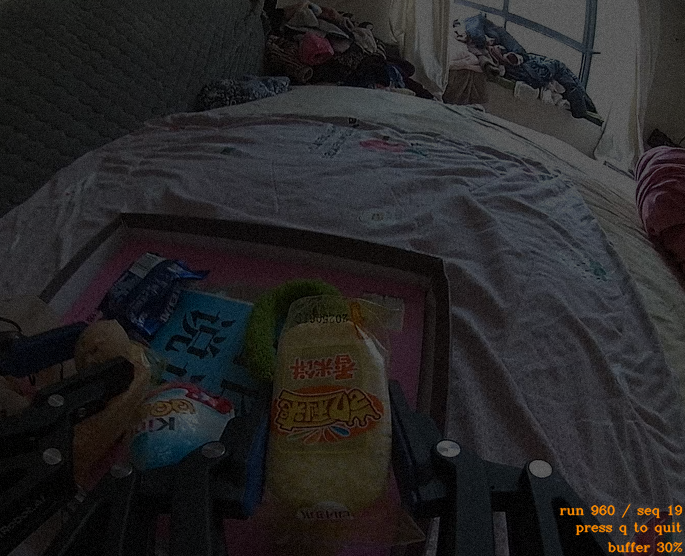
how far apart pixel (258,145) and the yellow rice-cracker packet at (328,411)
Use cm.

around 45.9 cm

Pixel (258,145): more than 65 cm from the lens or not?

no

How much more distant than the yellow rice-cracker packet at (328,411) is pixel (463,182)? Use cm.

around 29.3 cm

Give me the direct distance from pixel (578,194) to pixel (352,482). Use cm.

around 62.1 cm

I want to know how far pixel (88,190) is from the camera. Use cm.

around 36.6 cm

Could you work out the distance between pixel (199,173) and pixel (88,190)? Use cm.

around 21.1 cm

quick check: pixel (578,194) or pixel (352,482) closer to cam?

pixel (352,482)

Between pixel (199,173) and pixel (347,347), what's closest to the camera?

pixel (347,347)

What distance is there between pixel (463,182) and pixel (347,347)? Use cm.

around 35.1 cm

